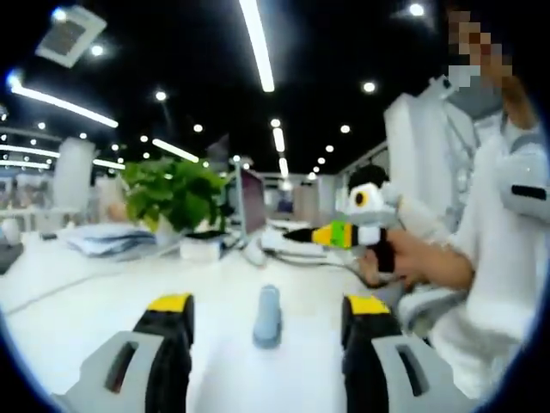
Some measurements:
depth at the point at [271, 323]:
14.2 centimeters
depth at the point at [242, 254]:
50.0 centimeters
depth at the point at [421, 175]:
182.2 centimeters
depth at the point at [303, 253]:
51.1 centimeters
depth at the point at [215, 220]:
54.4 centimeters
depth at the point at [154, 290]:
22.5 centimeters
